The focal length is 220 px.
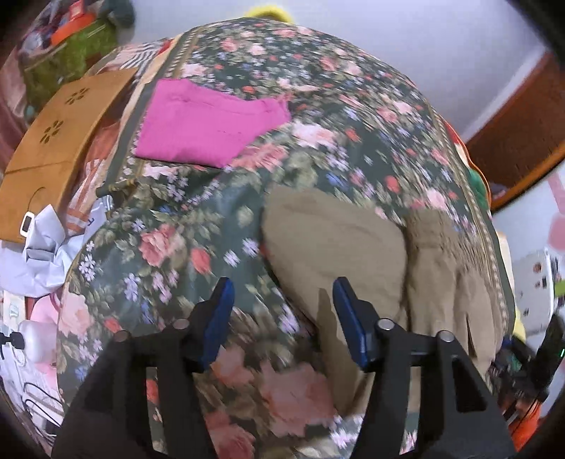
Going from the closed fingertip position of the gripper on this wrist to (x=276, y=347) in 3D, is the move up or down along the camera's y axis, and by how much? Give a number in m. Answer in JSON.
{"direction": "down", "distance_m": 0.050}

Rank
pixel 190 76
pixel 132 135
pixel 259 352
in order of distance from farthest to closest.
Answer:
pixel 190 76, pixel 132 135, pixel 259 352

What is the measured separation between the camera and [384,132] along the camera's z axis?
0.30 metres

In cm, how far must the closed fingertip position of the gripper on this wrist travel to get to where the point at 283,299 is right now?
3.2

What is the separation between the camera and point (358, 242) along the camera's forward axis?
176 mm

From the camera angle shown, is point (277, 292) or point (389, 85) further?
point (389, 85)

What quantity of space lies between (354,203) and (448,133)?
1.534 feet

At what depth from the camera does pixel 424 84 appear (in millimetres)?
1159

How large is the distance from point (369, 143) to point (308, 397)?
296 mm

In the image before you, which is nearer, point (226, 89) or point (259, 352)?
point (259, 352)

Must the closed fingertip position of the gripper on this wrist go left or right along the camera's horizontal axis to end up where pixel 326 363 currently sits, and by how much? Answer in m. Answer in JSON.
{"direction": "right", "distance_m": 0.029}

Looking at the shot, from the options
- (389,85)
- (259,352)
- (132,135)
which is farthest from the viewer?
(389,85)

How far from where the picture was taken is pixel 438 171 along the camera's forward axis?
0.35 metres

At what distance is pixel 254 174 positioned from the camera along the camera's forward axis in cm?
20.8

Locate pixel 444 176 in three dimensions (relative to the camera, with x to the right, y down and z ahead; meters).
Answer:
(0.330, -0.106, 0.348)

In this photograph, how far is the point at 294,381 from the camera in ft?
0.40

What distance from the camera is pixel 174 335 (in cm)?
6.6

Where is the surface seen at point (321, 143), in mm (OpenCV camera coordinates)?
(45, -99, 240)

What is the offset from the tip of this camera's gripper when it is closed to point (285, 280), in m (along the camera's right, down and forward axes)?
(0.002, 0.004, 0.027)

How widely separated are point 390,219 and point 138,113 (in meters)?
0.41

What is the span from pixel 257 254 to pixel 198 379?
111 millimetres

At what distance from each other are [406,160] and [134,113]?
1.537ft

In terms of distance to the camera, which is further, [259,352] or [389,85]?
[389,85]

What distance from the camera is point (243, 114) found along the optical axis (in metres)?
0.34

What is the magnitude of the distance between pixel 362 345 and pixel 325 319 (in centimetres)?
6.9

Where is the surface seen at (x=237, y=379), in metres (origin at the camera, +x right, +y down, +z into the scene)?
(-0.032, 0.106, 0.122)

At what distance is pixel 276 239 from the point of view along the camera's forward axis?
0.17m
